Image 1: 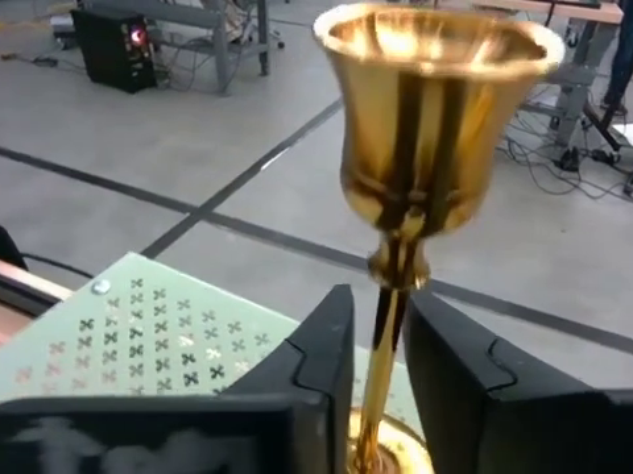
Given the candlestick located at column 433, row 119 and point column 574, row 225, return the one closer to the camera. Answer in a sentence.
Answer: The closer one is the candlestick located at column 433, row 119.
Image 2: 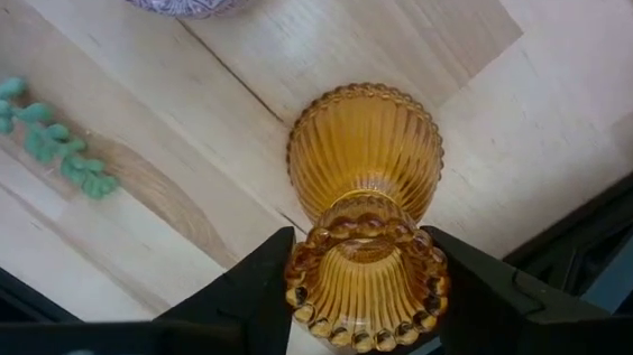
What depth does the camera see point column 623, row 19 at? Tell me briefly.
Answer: Somewhere near 13.1 cm.
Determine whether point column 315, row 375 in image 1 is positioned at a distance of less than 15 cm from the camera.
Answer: yes
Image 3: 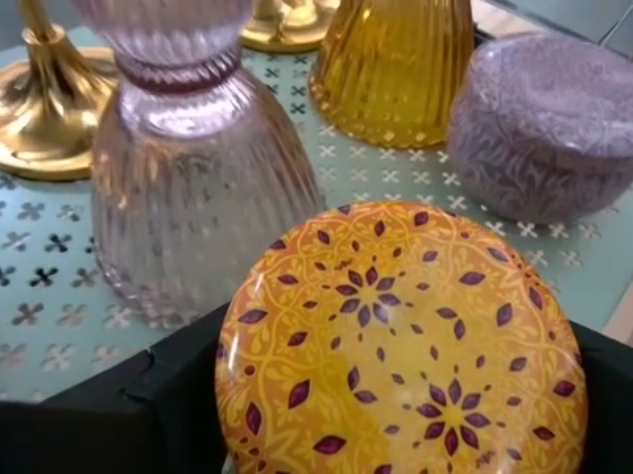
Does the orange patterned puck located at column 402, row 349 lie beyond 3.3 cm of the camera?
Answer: yes
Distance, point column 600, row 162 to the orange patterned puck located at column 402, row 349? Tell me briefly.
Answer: 9.0 cm or so.
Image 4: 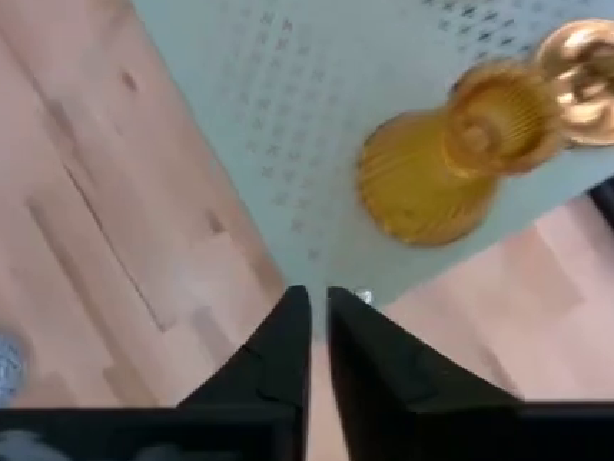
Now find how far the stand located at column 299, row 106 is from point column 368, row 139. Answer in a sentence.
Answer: They're about 3.9 cm apart.
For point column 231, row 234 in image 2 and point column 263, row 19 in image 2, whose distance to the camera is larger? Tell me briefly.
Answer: Looks like point column 231, row 234 in image 2.
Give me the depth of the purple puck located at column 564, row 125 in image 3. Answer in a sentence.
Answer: It's 11.3 cm away.
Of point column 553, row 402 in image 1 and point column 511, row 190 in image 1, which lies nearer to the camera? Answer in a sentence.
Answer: Point column 553, row 402 in image 1 is in front.
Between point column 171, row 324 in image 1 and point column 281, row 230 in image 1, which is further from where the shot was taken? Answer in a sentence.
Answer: Point column 281, row 230 in image 1 is deeper.
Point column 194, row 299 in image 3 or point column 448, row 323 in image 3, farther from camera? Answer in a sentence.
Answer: The more distant is point column 194, row 299 in image 3.
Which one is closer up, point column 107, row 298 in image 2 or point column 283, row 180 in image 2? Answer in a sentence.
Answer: The closer one is point column 283, row 180 in image 2.
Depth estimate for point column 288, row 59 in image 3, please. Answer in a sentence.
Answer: I'd say 20.0 cm.
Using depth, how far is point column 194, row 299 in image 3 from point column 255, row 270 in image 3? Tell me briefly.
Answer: Approximately 3.7 cm.
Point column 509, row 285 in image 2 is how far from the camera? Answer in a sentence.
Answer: It's 6.9 cm away.
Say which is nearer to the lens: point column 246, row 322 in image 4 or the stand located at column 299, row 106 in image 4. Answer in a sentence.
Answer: The nearer one is the stand located at column 299, row 106 in image 4.
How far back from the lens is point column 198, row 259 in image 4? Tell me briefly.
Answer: 38.2 cm or so.
